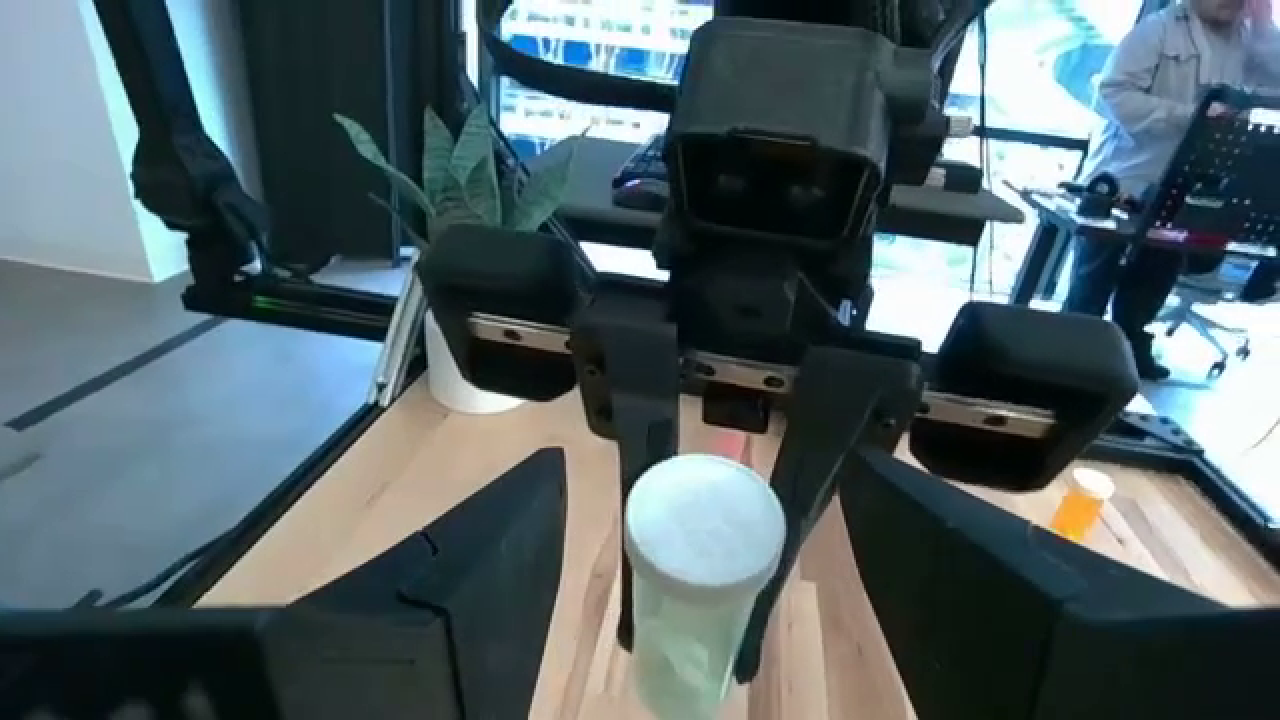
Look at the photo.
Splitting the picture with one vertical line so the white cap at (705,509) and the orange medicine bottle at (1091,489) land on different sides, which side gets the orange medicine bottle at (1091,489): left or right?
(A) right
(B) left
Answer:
A
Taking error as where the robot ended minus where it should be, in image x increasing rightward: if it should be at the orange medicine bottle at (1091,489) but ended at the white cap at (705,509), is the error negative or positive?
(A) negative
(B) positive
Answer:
A
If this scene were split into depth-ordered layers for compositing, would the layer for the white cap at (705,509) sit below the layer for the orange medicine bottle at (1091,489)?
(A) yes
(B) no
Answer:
B
